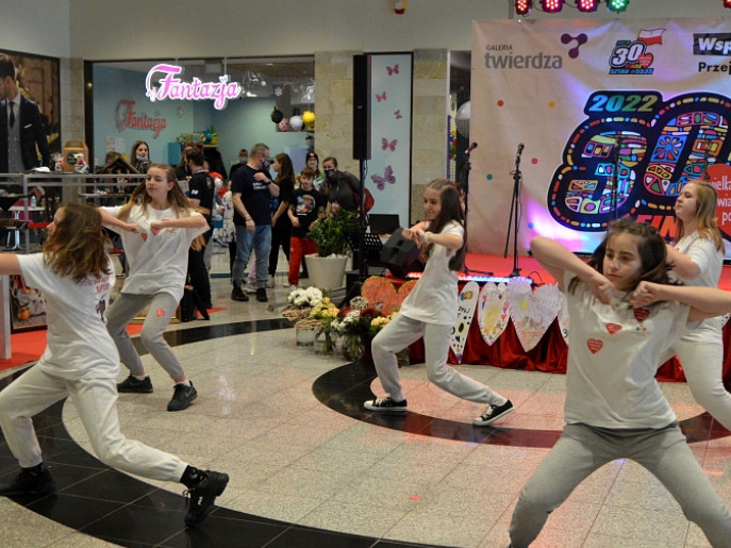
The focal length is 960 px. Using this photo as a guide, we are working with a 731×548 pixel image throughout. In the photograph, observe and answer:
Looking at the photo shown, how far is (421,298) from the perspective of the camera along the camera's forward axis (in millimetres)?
5723

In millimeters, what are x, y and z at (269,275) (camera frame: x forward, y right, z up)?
(12863, -1273, -16)

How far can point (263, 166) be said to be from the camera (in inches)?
435

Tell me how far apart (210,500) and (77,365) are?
0.83 metres

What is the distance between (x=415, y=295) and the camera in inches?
227

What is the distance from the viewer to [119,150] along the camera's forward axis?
56.6ft

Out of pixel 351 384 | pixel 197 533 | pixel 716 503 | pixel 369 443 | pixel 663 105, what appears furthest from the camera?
pixel 663 105

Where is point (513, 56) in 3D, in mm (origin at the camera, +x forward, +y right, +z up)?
(11204, 1736, 2545)

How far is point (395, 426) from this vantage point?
5945 millimetres

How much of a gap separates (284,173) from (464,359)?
4444 mm

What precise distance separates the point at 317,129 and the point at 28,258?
36.5 feet

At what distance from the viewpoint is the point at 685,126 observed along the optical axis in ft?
35.6

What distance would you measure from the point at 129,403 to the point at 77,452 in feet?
3.58

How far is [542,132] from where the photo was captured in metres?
11.2

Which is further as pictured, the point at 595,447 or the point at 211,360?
the point at 211,360

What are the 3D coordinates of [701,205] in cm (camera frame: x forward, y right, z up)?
(500, 178, 36)

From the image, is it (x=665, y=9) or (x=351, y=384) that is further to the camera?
(x=665, y=9)

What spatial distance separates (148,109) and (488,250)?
26.2 ft

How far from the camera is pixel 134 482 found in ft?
16.1

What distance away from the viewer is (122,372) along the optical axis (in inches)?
294

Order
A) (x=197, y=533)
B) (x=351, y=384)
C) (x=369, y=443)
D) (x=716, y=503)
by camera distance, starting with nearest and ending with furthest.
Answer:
1. (x=716, y=503)
2. (x=197, y=533)
3. (x=369, y=443)
4. (x=351, y=384)

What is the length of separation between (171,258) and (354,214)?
5.07 metres

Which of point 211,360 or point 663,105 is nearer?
point 211,360
